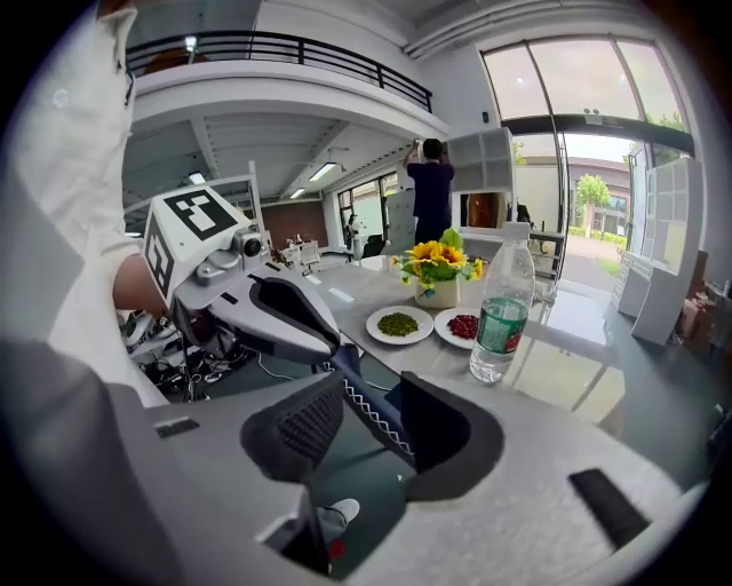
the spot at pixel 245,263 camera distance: 14 cm
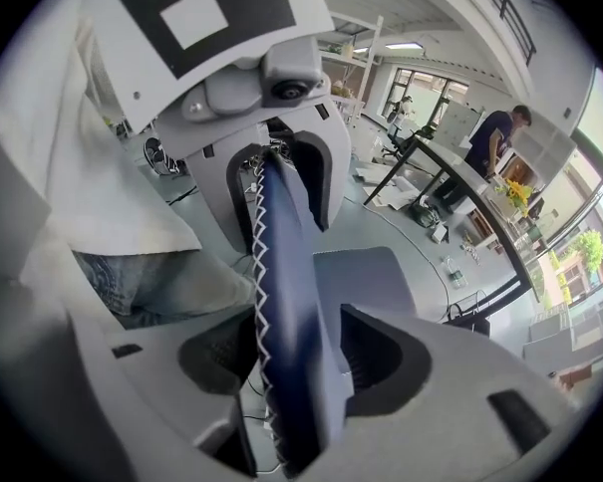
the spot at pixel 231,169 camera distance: 9 cm
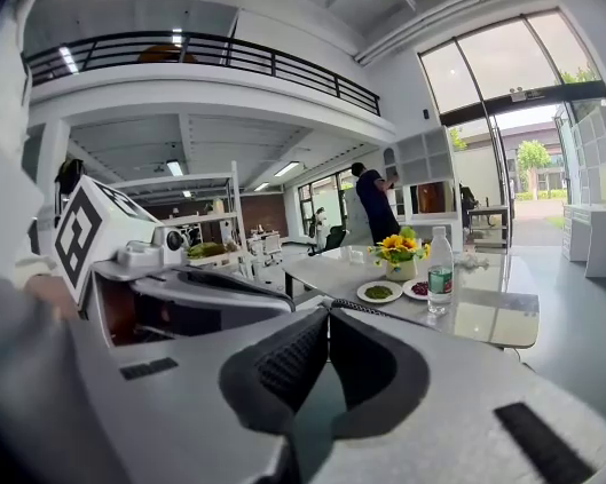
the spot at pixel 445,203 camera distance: 228 cm
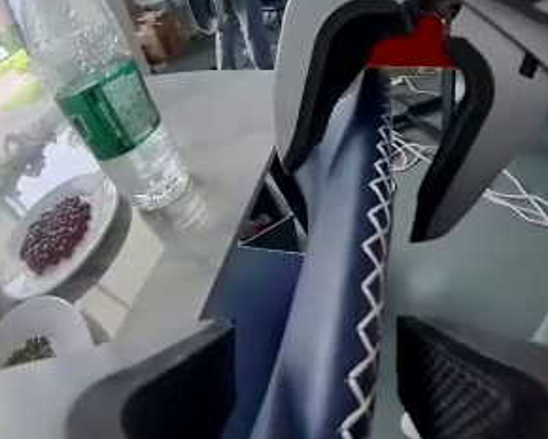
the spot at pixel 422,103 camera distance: 140 cm
